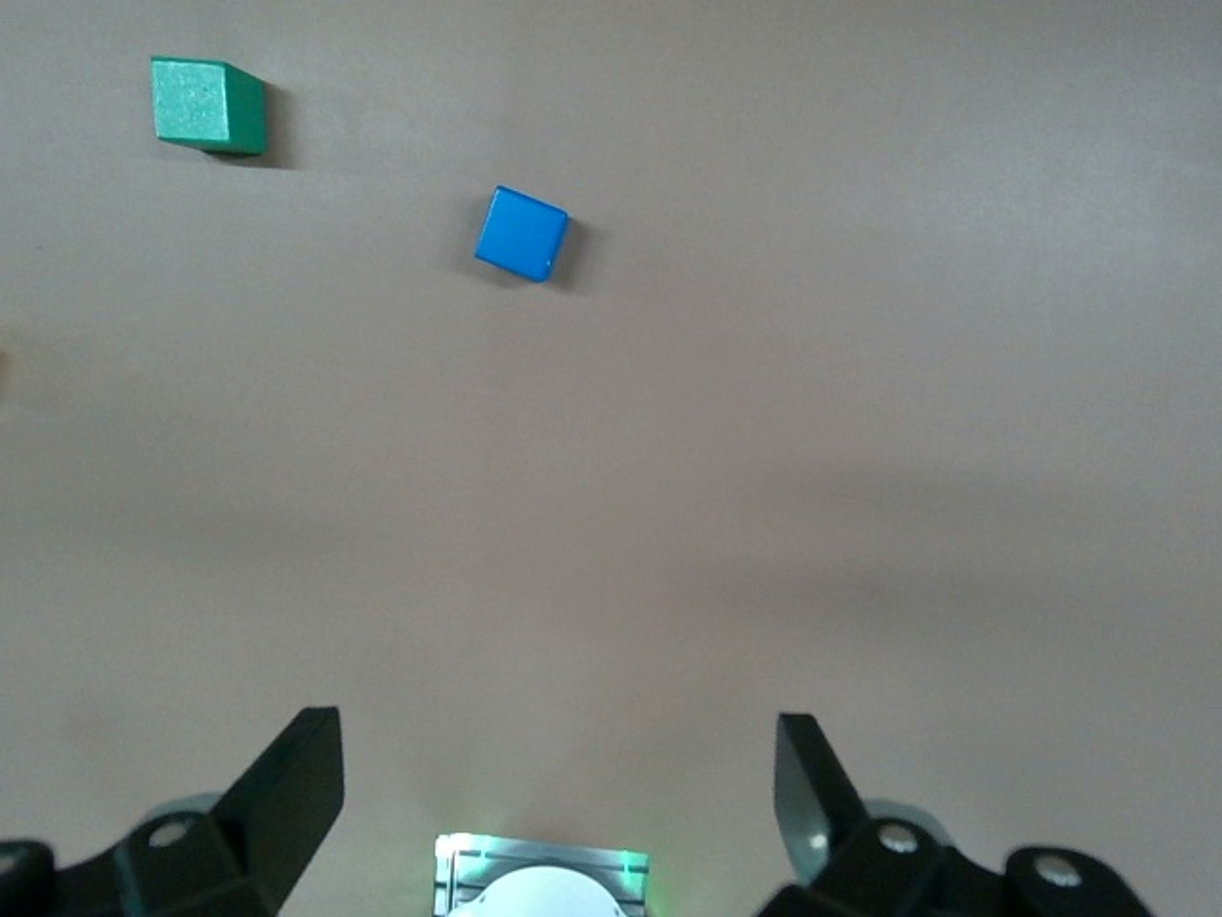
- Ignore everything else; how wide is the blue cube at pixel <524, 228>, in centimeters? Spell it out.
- five centimetres
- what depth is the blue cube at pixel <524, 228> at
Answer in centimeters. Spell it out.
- forty-nine centimetres
